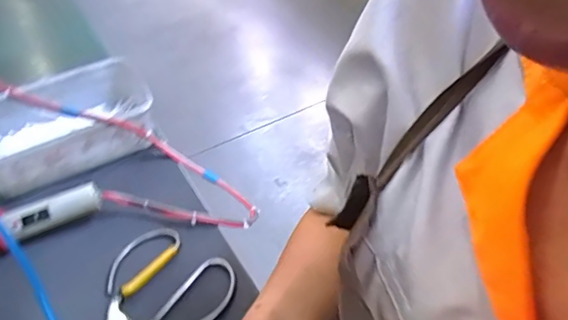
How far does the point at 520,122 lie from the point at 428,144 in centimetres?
5.1

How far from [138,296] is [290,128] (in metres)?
1.396

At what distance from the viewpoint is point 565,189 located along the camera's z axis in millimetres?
178

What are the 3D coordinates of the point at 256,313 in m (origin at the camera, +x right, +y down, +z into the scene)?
(-0.020, 0.101, 0.317)

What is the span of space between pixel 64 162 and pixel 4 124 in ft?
0.493

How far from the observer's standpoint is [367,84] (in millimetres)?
257

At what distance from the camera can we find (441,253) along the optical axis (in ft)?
0.718

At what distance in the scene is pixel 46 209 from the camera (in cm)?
48.8

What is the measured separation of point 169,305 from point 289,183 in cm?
116.7

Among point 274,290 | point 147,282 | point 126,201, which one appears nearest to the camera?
point 274,290

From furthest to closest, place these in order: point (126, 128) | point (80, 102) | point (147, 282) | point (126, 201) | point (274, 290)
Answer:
point (80, 102) → point (126, 128) → point (126, 201) → point (147, 282) → point (274, 290)

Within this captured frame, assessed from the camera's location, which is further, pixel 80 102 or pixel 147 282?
pixel 80 102

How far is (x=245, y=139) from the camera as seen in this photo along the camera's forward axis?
1766mm

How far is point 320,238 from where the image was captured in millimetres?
374

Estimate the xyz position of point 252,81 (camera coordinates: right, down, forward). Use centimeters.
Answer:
(-14.5, -34.2, 210.5)

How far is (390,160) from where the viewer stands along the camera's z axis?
0.252 m

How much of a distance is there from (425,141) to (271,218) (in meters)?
1.265

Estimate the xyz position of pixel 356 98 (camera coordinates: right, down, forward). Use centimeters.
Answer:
(3.6, -3.2, 26.2)

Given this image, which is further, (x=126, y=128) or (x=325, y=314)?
(x=126, y=128)

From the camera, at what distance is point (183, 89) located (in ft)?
6.782

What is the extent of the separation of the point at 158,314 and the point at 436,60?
325mm

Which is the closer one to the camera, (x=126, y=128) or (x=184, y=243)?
(x=184, y=243)

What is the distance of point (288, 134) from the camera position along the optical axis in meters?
1.782
